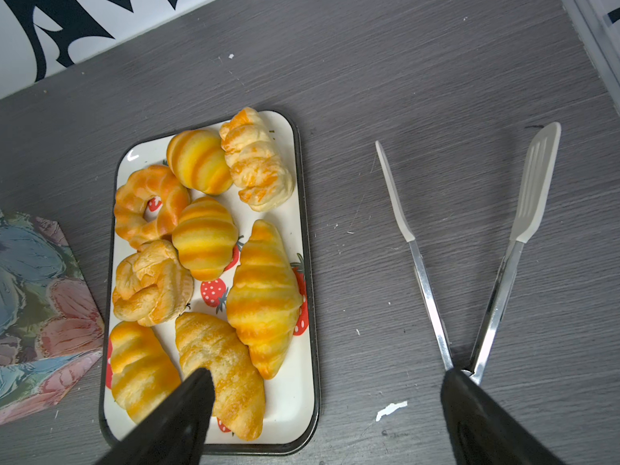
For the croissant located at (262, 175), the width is 5.5 centimetres.
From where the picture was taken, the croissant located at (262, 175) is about 28.5 centimetres away.
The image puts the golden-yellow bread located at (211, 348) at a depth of 27.0 centimetres.
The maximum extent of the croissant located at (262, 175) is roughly 10.8 centimetres.
